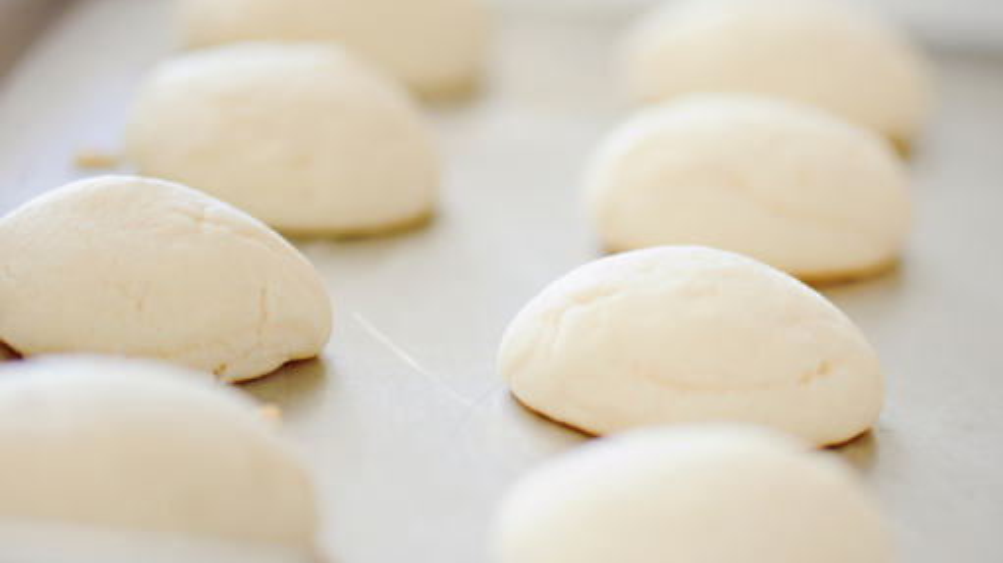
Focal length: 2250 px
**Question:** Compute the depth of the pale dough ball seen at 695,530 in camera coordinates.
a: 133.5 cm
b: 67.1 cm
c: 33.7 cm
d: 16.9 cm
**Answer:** c

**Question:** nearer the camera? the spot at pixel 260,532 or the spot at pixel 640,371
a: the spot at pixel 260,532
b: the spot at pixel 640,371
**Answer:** a

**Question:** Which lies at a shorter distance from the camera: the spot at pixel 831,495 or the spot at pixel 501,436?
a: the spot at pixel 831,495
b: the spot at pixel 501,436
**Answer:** a

